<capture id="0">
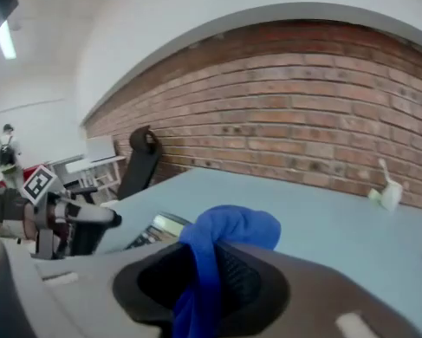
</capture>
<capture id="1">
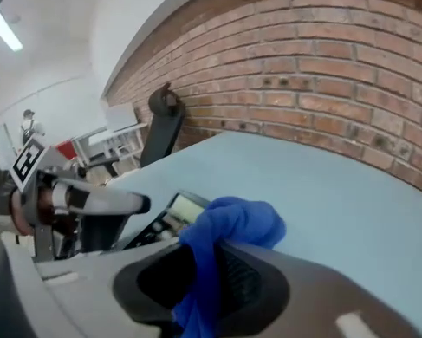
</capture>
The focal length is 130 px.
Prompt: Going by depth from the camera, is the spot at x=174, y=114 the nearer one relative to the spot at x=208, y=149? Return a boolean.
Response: false

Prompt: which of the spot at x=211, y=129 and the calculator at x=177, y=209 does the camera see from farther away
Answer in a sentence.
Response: Of the spot at x=211, y=129 and the calculator at x=177, y=209, the camera is farther from the spot at x=211, y=129.

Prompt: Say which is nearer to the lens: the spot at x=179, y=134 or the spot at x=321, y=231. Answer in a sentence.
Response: Between the spot at x=179, y=134 and the spot at x=321, y=231, the one more in the foreground is the spot at x=321, y=231.

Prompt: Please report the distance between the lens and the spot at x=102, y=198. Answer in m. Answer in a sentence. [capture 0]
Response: The range from the camera to the spot at x=102, y=198 is 1.685 m.

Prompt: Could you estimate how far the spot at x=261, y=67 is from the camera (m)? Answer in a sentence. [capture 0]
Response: The camera sees the spot at x=261, y=67 at a depth of 0.455 m.

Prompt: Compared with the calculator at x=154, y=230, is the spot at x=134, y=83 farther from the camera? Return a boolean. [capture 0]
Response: true

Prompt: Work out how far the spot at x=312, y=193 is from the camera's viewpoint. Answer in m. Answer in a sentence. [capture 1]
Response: Relative to the camera, the spot at x=312, y=193 sits at a depth of 0.225 m.

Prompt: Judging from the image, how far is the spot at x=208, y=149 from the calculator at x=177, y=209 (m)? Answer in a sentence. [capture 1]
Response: Measured in 3D, the distance from the spot at x=208, y=149 to the calculator at x=177, y=209 is 0.296 m.

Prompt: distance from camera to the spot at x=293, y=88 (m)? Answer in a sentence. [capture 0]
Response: The estimated depth of the spot at x=293, y=88 from the camera is 0.421 m.

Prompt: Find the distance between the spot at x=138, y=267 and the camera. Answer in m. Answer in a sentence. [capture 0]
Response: The image puts the spot at x=138, y=267 at a depth of 0.052 m.

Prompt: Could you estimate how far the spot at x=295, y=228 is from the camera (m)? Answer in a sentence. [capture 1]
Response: In camera coordinates, the spot at x=295, y=228 has a depth of 0.172 m.

